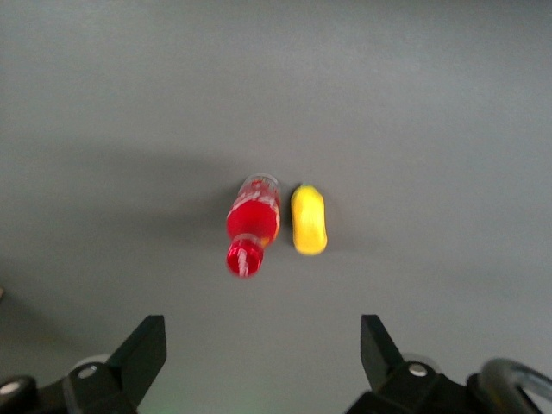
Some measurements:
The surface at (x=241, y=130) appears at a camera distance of 15.4 inches.
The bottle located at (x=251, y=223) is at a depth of 11.2 inches.
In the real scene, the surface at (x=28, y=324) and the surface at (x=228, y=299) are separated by 11.9 inches, point to point.
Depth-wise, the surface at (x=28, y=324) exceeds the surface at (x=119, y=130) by 3.7 inches.
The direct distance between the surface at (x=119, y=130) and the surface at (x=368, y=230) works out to 13.1 inches.
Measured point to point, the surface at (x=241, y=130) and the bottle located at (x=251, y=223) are 6.0 inches apart.
